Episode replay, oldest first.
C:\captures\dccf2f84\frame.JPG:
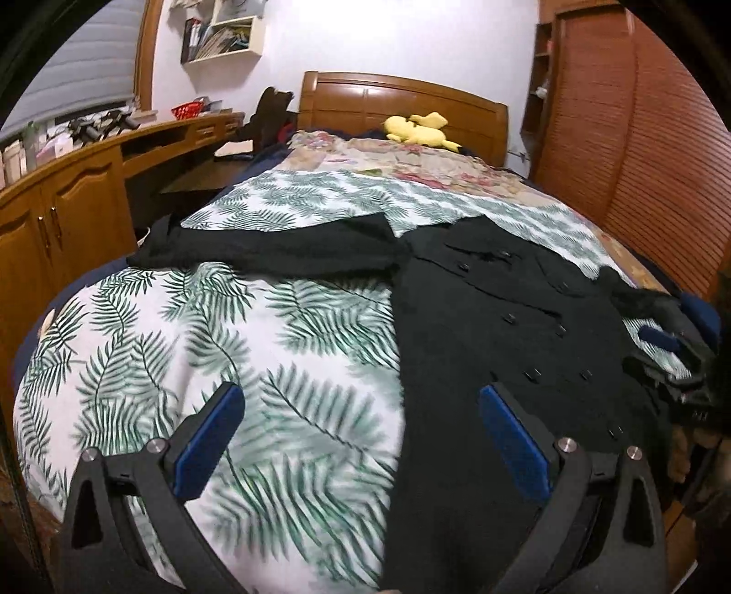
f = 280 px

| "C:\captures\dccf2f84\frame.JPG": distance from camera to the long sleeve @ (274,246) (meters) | 0.394 |
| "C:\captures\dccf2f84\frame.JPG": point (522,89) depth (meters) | 1.380 |
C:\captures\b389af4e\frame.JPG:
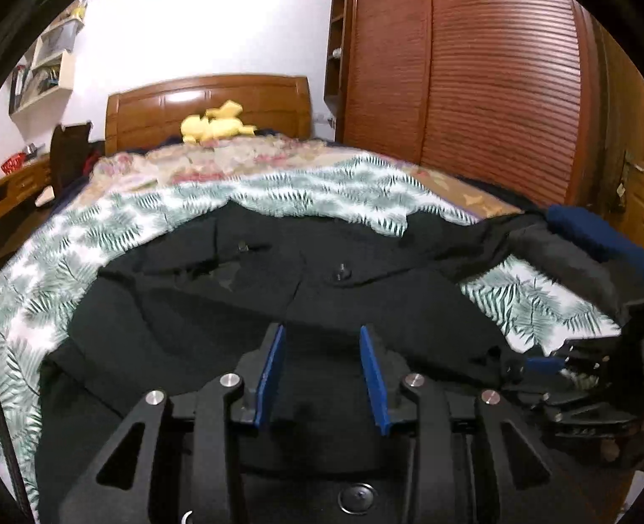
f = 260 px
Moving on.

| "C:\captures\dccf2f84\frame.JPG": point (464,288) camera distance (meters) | 0.380 |
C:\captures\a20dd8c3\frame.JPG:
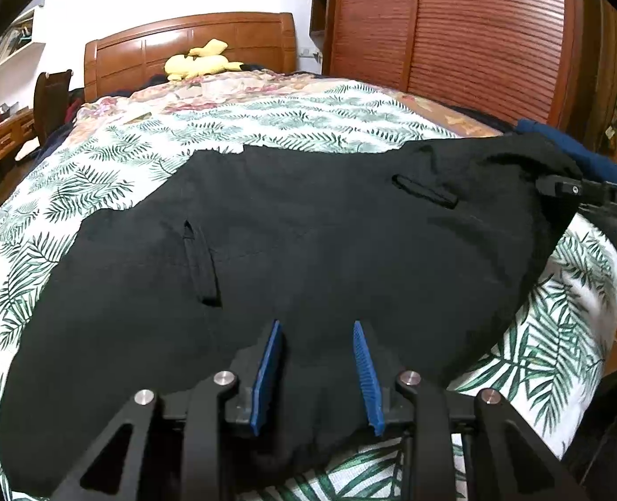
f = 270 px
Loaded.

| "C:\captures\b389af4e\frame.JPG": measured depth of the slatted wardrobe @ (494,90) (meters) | 0.577 |
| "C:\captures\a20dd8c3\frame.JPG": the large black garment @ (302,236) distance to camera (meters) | 0.195 |
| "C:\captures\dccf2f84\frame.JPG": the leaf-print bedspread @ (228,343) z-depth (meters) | 0.258 |
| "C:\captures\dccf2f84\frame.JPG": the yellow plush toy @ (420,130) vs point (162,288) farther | yellow plush toy @ (420,130) |
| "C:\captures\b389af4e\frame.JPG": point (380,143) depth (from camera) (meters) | 1.219 |
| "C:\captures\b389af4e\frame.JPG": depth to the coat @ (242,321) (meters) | 0.202 |
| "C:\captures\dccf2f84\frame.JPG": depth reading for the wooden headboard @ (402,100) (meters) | 1.467 |
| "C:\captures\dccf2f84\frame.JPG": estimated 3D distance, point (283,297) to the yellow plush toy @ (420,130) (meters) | 1.589 |
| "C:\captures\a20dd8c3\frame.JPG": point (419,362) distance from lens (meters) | 0.117 |
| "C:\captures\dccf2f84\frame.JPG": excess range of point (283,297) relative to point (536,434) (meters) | 0.255 |
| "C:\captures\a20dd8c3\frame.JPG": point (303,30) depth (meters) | 1.554 |
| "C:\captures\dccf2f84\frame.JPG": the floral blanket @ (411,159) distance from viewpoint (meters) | 1.316 |
